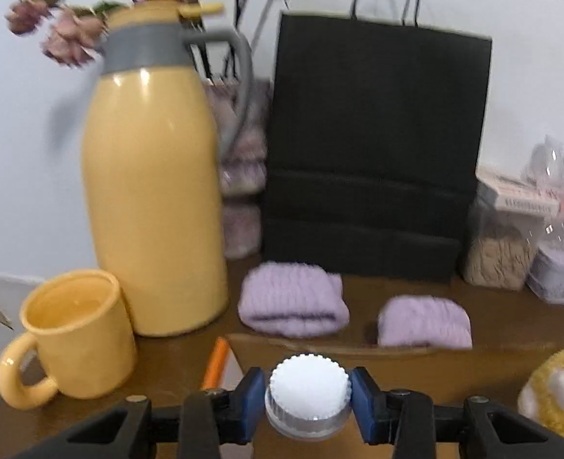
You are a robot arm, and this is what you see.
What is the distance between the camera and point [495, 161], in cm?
About 48.6 centimeters.
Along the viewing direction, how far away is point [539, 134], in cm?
I'd estimate 45.3 centimeters.
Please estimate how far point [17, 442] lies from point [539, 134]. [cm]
About 75.2 centimeters.
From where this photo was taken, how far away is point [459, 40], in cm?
The camera is 33.8 centimeters from point [459, 40].
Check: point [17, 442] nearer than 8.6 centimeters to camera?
no
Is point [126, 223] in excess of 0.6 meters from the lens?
no
